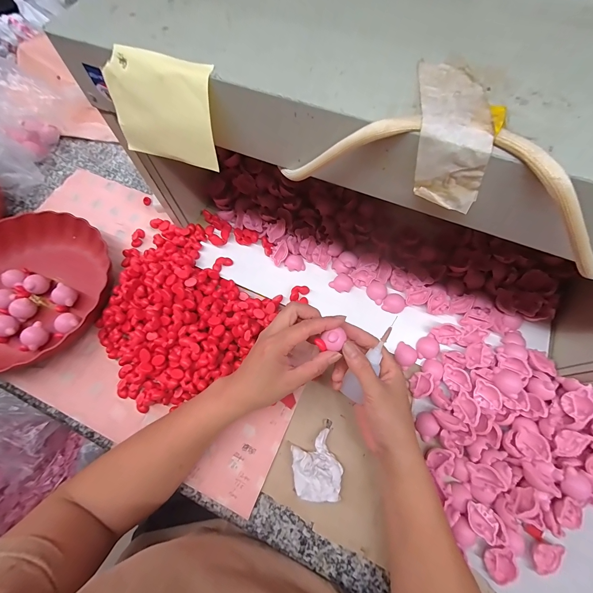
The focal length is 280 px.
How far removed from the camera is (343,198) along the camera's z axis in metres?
0.460

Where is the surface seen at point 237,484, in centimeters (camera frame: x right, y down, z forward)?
(-6.9, 22.3, 33.6)

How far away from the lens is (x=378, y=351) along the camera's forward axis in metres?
0.312

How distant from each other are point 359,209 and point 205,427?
37.1 centimetres

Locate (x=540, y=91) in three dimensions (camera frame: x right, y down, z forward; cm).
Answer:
(15.7, -13.2, 18.2)

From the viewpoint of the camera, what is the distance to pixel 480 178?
17.9 centimetres

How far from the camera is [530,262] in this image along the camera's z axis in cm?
39.4

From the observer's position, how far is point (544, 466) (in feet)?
1.027

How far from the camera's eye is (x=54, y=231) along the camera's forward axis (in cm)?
45.9

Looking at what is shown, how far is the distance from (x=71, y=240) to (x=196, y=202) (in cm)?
21.7

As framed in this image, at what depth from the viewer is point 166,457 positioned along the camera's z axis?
0.298 meters

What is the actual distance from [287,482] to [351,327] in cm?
20.0

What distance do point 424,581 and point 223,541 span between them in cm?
19.2

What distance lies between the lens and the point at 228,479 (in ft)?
1.111

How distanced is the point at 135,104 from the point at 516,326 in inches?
19.59

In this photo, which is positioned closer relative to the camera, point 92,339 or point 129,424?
point 129,424

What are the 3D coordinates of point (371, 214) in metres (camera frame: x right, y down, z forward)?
(0.119, -0.130, 0.447)

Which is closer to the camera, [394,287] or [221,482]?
[221,482]

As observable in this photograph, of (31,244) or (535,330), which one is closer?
(535,330)

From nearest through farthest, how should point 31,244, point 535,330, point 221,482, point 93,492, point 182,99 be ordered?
point 182,99, point 93,492, point 221,482, point 535,330, point 31,244

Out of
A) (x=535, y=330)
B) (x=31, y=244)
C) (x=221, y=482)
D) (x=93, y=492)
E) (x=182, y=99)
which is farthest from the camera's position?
(x=31, y=244)

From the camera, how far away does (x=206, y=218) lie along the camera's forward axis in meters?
0.460

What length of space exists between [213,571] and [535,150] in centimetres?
37.6
